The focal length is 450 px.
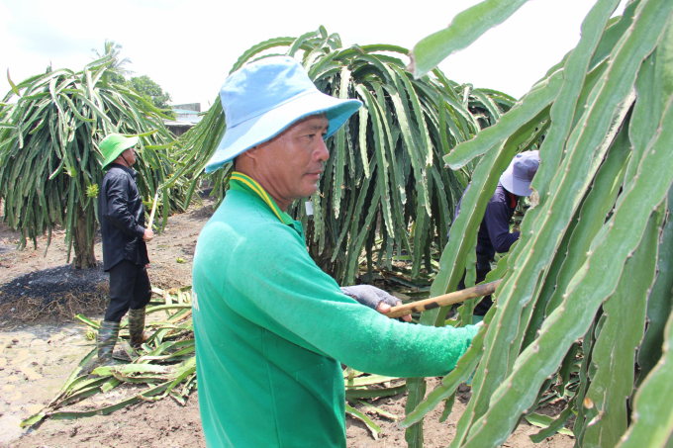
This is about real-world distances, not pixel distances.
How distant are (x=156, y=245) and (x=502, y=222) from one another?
6.92m

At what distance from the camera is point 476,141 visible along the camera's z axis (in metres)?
1.01

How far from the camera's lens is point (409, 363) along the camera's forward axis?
3.50 feet

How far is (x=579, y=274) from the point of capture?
0.71 m

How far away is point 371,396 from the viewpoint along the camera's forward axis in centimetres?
336

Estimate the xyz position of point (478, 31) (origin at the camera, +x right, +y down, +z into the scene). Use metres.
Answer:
(0.24, -0.33, 0.77)

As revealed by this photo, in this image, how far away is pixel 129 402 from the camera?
11.4 feet

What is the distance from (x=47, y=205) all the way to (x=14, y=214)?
971 millimetres

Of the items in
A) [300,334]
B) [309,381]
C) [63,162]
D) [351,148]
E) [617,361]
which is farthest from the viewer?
[63,162]

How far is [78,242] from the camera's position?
618 centimetres

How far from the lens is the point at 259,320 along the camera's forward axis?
114 cm

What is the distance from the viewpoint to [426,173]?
376 centimetres

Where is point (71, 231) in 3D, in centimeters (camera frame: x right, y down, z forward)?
(-331, 10, 566)

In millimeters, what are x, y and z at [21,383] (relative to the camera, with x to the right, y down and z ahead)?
(-2617, 1323, 3754)

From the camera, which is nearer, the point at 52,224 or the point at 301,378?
the point at 301,378

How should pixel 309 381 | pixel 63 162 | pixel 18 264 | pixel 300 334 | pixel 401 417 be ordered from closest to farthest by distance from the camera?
pixel 300 334 < pixel 309 381 < pixel 401 417 < pixel 63 162 < pixel 18 264

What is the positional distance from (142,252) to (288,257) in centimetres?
368

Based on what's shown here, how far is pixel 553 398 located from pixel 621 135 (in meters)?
2.71

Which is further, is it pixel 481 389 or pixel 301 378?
pixel 301 378

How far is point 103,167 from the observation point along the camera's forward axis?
4.19m

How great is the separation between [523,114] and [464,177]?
9.15 ft

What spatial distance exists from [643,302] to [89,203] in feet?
19.9

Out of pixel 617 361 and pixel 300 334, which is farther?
pixel 300 334
